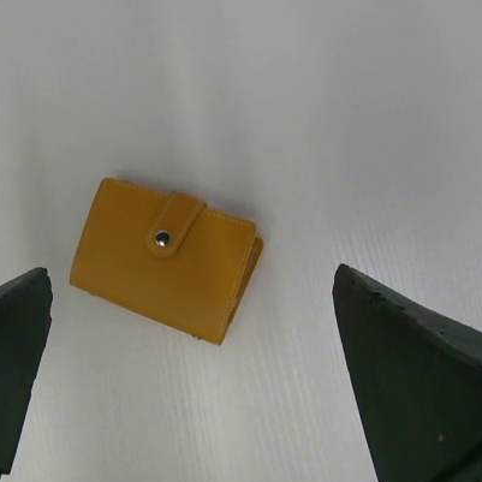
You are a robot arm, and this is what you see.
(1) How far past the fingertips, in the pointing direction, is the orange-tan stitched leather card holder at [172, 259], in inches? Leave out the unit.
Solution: 3.4
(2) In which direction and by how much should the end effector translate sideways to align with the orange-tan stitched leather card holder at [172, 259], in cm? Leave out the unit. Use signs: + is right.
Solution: -1.6
